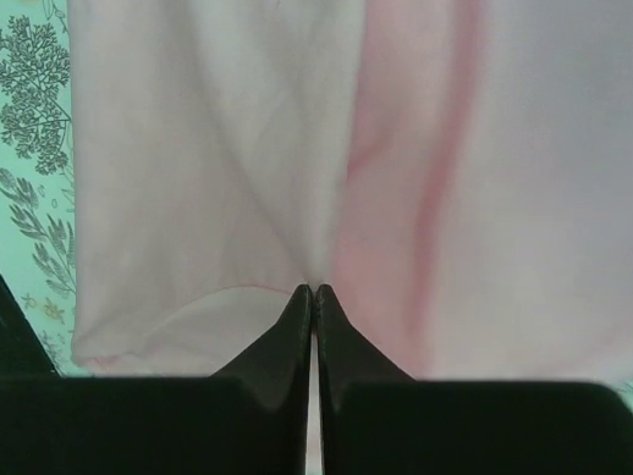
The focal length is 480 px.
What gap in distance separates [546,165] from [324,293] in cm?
15.5

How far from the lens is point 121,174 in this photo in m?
0.25

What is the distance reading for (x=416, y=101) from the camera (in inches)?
9.13

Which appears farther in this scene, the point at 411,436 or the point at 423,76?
the point at 423,76

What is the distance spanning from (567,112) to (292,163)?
132mm

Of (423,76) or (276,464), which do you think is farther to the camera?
(423,76)

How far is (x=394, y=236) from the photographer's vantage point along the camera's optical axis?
0.25 metres

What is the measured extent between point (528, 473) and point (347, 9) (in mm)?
221

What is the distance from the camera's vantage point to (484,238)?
243mm

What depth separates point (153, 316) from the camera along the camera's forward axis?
264 millimetres

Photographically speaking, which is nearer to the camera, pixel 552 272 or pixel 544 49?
pixel 544 49

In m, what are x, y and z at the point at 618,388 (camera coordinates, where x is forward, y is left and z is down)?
(0.253, -0.161, 0.081)

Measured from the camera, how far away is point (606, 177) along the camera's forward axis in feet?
0.75

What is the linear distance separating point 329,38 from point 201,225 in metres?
0.11

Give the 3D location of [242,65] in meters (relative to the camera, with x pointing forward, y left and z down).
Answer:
(0.225, 0.035, -0.081)

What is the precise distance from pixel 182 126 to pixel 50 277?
5.53 inches

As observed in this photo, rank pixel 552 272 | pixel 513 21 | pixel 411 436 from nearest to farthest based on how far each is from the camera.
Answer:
pixel 411 436, pixel 513 21, pixel 552 272

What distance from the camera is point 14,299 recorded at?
31.0cm

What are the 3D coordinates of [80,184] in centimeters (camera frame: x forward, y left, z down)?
(26.0, 12.9, -2.9)

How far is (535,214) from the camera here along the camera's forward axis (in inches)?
9.34

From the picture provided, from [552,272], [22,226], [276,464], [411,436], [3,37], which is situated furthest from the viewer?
[22,226]

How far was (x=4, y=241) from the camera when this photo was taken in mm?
299

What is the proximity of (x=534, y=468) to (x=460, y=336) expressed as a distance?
0.780 ft
